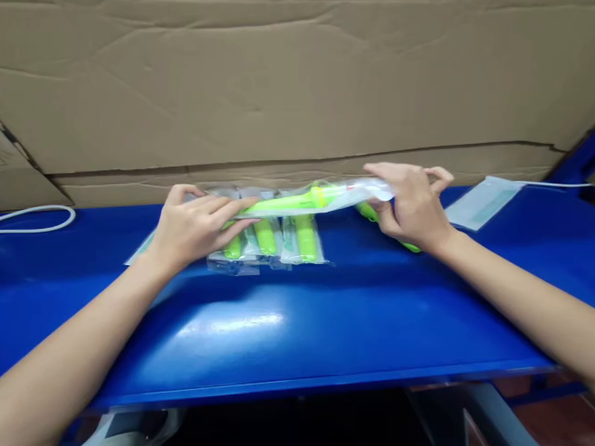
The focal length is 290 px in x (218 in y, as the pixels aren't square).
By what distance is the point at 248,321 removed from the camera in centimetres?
29.7

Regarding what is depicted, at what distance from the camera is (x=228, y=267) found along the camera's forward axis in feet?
1.169

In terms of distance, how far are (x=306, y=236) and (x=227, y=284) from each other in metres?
0.135

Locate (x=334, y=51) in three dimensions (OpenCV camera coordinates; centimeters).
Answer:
(4.2, -26.4, 37.2)

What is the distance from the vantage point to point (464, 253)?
1.057ft

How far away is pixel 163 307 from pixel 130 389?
0.354 ft

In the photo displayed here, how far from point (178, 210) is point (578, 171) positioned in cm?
70.0

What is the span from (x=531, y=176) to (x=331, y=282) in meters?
0.519

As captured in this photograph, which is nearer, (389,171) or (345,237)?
(389,171)

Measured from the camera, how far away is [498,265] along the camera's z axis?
307mm

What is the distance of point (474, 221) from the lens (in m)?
0.469

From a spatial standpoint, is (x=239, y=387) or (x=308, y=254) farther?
(x=308, y=254)

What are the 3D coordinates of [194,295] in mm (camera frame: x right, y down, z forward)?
(-125, 116, 329)

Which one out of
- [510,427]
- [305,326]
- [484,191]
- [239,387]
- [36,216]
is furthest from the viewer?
[484,191]

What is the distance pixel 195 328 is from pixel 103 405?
109 mm

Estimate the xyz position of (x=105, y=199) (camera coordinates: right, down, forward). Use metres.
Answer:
(-0.354, -0.056, 0.511)

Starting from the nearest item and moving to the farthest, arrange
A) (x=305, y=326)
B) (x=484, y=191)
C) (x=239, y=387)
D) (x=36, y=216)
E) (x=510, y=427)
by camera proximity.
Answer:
1. (x=239, y=387)
2. (x=305, y=326)
3. (x=510, y=427)
4. (x=36, y=216)
5. (x=484, y=191)

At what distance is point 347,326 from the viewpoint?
29.3cm

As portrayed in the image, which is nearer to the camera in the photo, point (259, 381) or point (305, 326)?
point (259, 381)

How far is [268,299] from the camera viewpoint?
0.327m

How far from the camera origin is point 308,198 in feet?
1.035

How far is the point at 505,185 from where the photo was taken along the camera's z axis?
558 millimetres

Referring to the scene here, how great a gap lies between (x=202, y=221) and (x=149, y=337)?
0.565 feet
